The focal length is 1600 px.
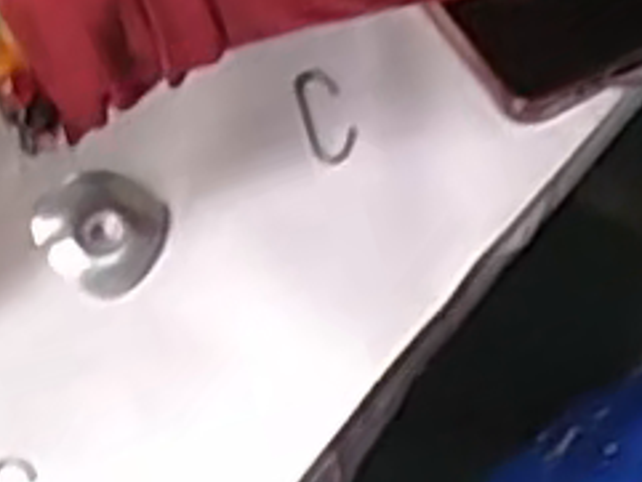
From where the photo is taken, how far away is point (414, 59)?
1.677 feet

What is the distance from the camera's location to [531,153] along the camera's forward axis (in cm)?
50.4

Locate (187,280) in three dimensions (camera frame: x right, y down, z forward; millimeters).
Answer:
(-40, 12, 481)

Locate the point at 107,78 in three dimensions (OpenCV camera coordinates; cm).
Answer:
(-5.4, -4.1, 40.7)

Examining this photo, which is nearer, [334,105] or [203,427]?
[203,427]

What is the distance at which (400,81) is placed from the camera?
1.679 feet

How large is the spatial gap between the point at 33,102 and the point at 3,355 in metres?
0.104

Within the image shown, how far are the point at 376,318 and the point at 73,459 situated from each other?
99 mm

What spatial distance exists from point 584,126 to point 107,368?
0.549 ft

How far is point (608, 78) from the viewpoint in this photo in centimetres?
51.0

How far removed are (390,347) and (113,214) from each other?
93 mm

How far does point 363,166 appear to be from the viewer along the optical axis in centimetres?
49.8

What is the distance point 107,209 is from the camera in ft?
1.583

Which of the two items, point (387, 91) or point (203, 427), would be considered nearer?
point (203, 427)

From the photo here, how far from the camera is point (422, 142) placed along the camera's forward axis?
1.646 feet

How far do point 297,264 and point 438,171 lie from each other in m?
0.053

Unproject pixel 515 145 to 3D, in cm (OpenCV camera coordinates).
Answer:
(6.0, -3.0, 50.6)

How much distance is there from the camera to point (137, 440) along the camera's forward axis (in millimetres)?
459

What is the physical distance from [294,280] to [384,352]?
37 mm

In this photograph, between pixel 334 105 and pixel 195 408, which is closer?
pixel 195 408

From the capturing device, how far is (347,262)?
48.6cm
